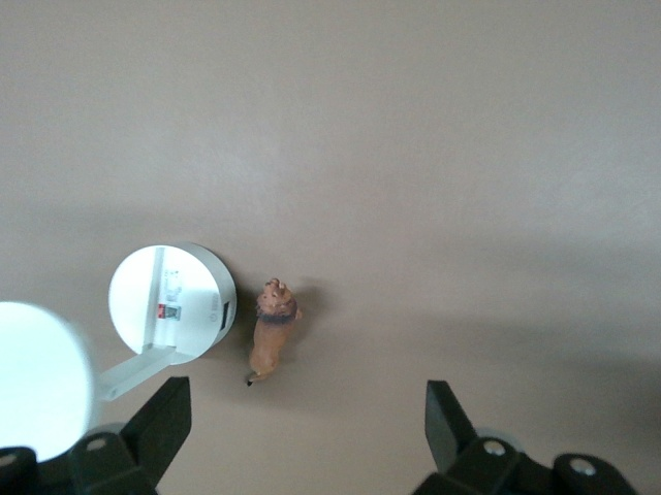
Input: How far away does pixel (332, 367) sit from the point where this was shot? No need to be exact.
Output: approx. 16 inches
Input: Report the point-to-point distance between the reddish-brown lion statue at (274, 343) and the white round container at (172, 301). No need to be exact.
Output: approx. 4 inches
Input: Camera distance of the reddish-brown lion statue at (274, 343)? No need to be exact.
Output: approx. 14 inches
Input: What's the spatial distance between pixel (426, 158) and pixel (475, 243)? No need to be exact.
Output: approx. 4 inches
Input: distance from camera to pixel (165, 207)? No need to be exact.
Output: approx. 16 inches
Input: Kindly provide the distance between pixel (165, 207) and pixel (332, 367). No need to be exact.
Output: approx. 9 inches
